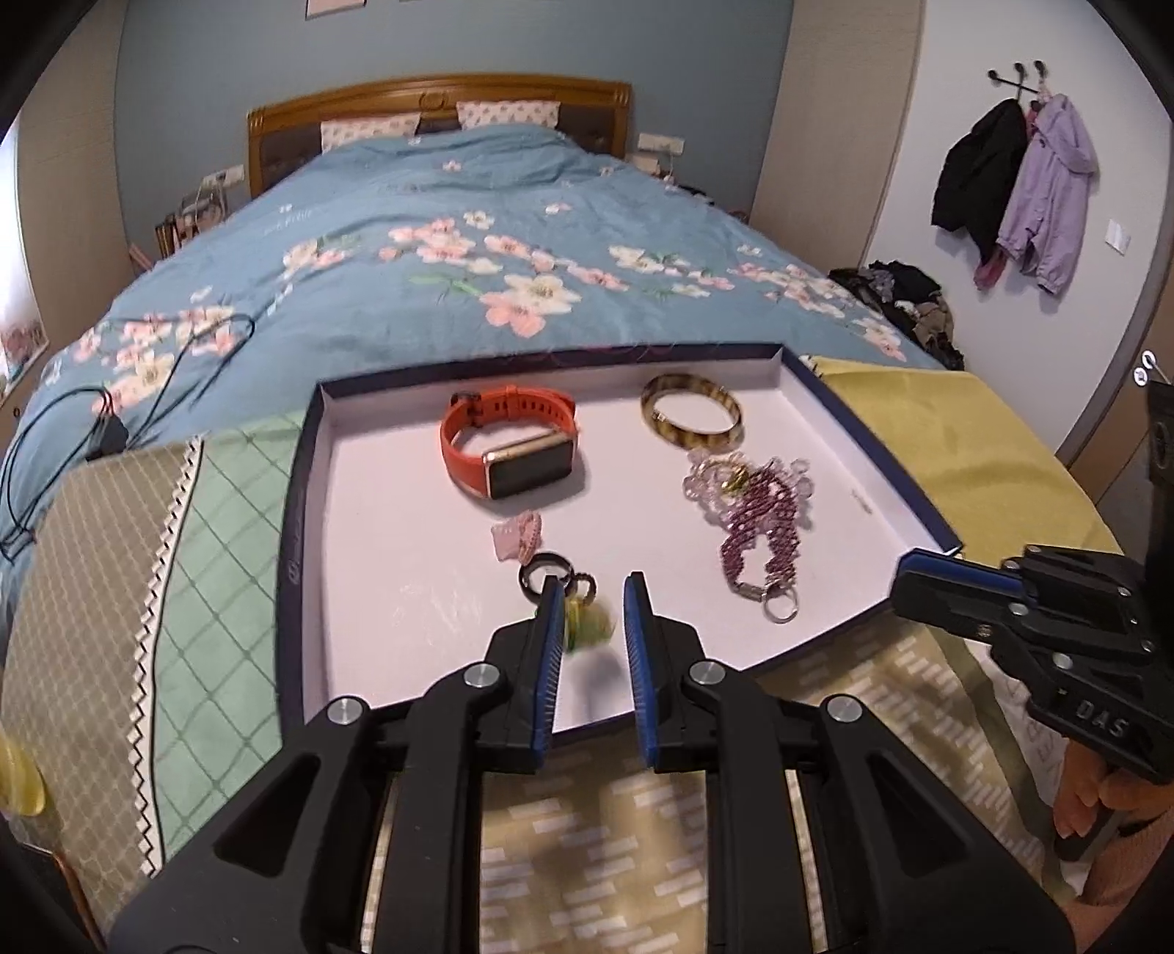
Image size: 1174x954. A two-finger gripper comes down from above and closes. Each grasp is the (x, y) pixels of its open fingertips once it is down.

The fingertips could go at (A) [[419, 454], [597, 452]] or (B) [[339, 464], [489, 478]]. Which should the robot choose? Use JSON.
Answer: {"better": "A", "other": "finger_hits_object"}

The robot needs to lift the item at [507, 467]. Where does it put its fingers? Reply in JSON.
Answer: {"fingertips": [[421, 447], [594, 444]]}

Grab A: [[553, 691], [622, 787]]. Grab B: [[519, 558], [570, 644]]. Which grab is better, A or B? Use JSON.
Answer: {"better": "A", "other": "misses"}

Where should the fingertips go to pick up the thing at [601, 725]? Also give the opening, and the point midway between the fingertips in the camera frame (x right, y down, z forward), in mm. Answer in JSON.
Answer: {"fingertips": [[579, 704], [602, 771]], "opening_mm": 25, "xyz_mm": [-1, 86, 129]}

